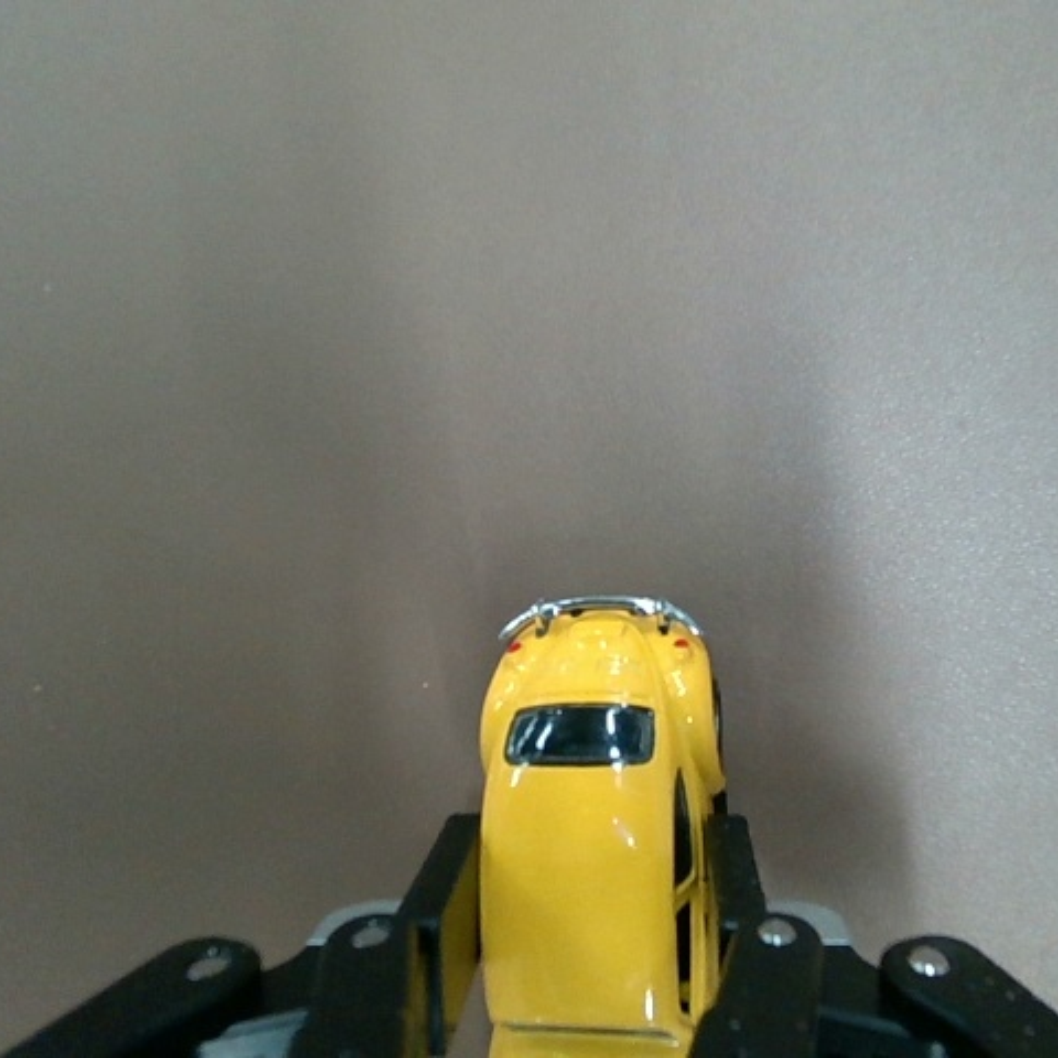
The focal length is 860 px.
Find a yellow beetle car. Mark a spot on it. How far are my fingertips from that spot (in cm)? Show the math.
Where the fingertips would meet: pixel (594, 861), depth ~ 16.4 cm
Yellow beetle car: pixel (600, 721), depth ~ 13.9 cm
Forward = object depth - fingertip depth = 13.9 - 16.4 = -2.5 cm
Right of the fingertips ~ 0.3 cm
Down from the fingertips ~ -3.2 cm
Straight-line distance = sqrt(forward**2 + right**2 + down**2) = sqrt((-2.5)**2 + 0.3**2 + (-3.2)**2) = 4.1 cm
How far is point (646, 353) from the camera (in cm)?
17.9
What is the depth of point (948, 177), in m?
0.170
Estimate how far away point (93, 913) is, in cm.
19.4
